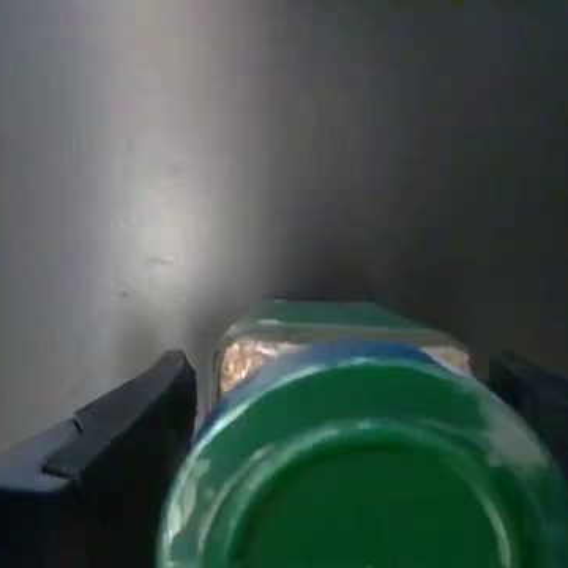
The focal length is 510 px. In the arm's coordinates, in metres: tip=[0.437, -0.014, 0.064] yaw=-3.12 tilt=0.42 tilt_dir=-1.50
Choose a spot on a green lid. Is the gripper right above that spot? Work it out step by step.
Green lid: at (366, 464)
Where the gripper would land: (338, 380)
Gap right in the picture ≈ -0.001 m
Gap up in the picture ≈ -0.003 m
Picture right, in the arm's axes = (cos(yaw), sin(yaw)) = (cos(-3.12), sin(-3.12)) = (-1.000, -0.022)
Picture up, in the arm's axes = (-sin(yaw), cos(yaw)) = (0.022, -1.000)
Move = gap right × picture right + gap up × picture up = -0.001 × (-1.000, -0.022) + (-0.003) × (0.022, -1.000) = (0.001, 0.003) m
Target = tip + move = (0.437, -0.014) + (0.001, 0.003) = (0.438, -0.011) m
Length of the move = √(0.001² + 0.003²) = 0.003 m
Lined up (within 0.02 m)? 0.003 < 0.02, so yes
